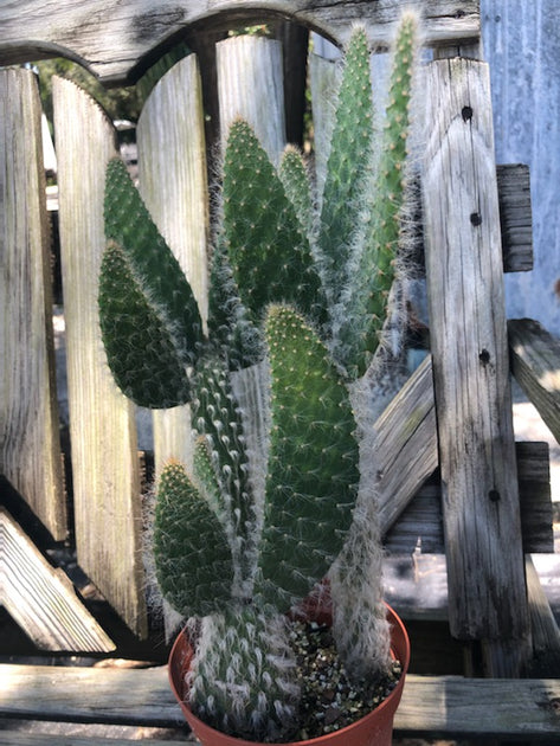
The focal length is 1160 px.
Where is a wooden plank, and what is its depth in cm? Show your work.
Location: (470, 361)
Endpoints: (456, 58), (503, 674)
Apparent size = √((503 − 456)² + (674 − 58)²) = 618 px
Real size ≈ 51.9 cm
Distance = focal length × real size ÷ apparent size = 1160 × 51.9 ÷ 618 = 97.4 cm
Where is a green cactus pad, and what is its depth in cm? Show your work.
Location: (380, 216)
Endpoints: (355, 375), (412, 17)
Apparent size = √((412 − 355)² + (375 − 17)²) = 363 px
Real size ≈ 23.5 cm
Distance = focal length × real size ÷ apparent size = 1160 × 23.5 ÷ 363 = 75.1 cm
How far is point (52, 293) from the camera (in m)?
1.051
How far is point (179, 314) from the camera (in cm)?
81.3
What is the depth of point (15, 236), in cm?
103.6
